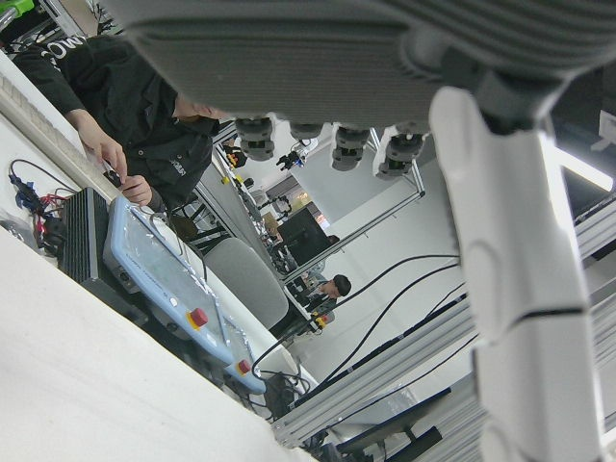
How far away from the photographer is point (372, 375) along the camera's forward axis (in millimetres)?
692

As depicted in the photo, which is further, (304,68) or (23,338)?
(23,338)

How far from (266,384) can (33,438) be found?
66.7 centimetres

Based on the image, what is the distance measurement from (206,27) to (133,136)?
1254 millimetres

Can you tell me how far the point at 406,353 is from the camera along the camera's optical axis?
68.6 cm

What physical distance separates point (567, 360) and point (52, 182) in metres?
0.844

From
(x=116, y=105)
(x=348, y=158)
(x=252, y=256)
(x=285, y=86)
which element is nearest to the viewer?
(x=285, y=86)

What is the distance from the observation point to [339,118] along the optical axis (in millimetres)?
103

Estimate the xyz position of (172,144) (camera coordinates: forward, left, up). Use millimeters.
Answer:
(1265, 389, 240)

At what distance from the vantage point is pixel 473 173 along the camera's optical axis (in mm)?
76

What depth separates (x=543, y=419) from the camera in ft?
0.225

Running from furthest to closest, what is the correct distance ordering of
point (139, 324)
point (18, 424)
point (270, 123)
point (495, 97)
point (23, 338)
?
1. point (139, 324)
2. point (23, 338)
3. point (18, 424)
4. point (270, 123)
5. point (495, 97)

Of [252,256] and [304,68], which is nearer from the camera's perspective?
[304,68]

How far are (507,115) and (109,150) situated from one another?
3.605 ft

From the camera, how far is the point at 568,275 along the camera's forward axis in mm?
70

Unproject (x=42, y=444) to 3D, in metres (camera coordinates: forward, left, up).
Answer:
(0.322, 0.194, -0.157)

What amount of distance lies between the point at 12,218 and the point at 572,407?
0.668 meters

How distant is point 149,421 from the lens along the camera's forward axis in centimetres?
46.3

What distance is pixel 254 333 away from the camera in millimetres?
1210

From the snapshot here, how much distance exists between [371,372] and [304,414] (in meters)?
0.138

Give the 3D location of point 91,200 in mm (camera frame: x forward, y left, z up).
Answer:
(691, 338, 44)

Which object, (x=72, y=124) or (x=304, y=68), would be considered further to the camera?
(x=72, y=124)

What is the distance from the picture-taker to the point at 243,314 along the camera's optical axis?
1228 mm
